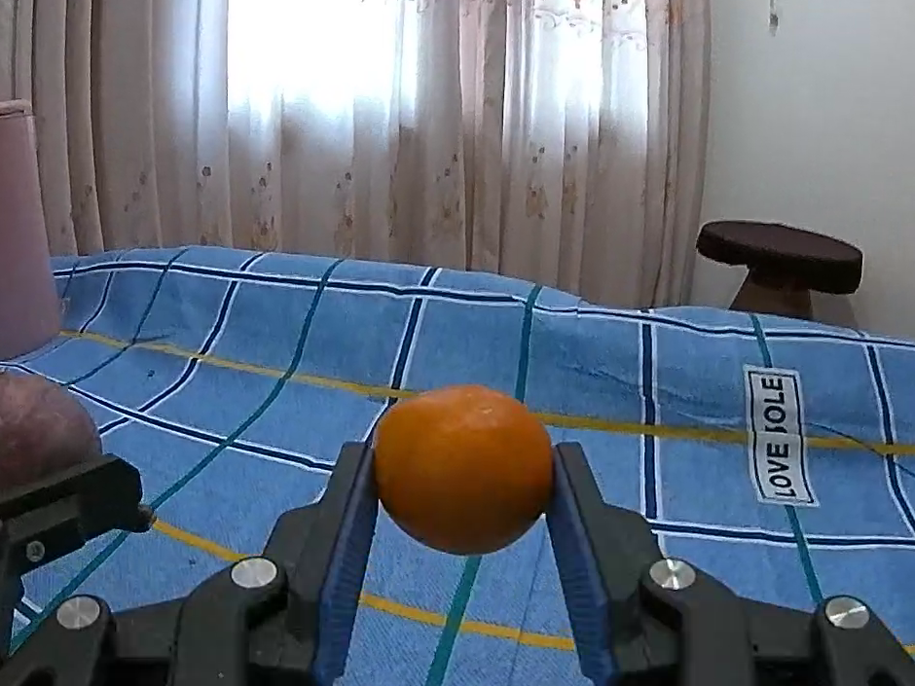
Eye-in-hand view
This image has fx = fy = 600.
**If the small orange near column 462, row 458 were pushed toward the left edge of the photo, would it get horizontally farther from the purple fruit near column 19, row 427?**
no

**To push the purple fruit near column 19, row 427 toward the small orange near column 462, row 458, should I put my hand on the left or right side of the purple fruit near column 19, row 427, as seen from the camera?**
left

